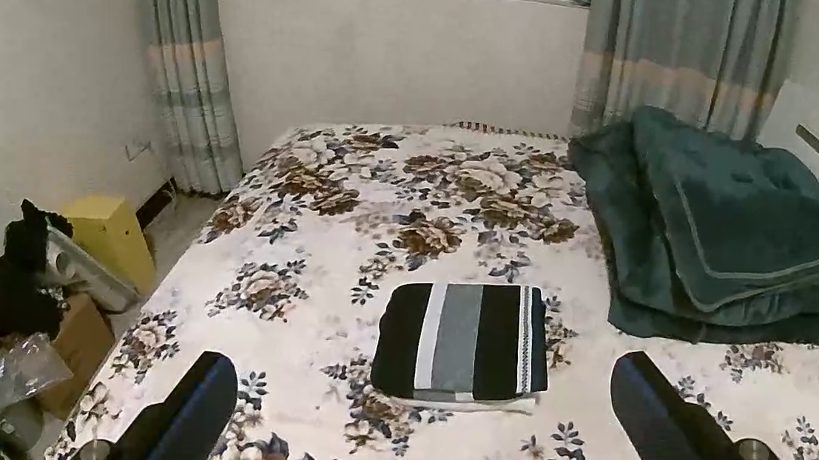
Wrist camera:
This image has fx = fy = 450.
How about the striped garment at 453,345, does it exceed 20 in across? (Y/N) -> N
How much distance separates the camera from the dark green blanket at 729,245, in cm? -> From the viewpoint of this photo, the dark green blanket at 729,245 is 75.8 cm away.
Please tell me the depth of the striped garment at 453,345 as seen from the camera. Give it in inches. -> The striped garment at 453,345 lies at roughly 28.8 in from the camera.
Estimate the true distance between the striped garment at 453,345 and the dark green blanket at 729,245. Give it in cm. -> The striped garment at 453,345 and the dark green blanket at 729,245 sit about 58.5 cm from each other.
